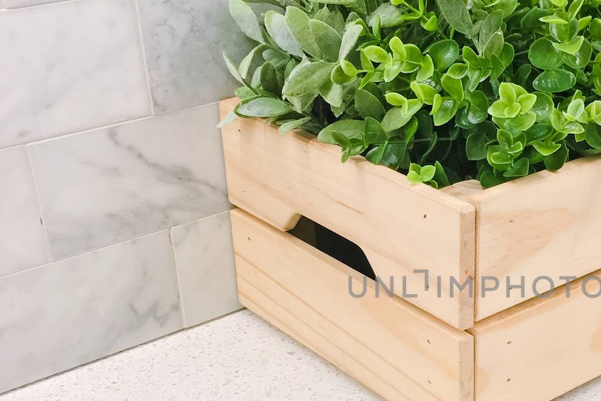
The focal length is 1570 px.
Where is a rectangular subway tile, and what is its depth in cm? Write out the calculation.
Location: (129, 179)
Edge pixels: (42, 206), (221, 152)
Apparent size = √((221 - 42)² + (206 - 152)²) = 187 px
Physical size ≈ 12.6 cm
Distance = focal length · physical size / apparent size = 1570 · 12.6 / 187 = 105.8 cm
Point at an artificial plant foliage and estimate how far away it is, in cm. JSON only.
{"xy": [501, 48], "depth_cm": 94.0}
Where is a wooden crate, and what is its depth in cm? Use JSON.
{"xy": [514, 237], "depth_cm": 94.7}
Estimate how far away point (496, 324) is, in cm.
96.0
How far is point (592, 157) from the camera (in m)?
0.983
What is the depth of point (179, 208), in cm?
109.0
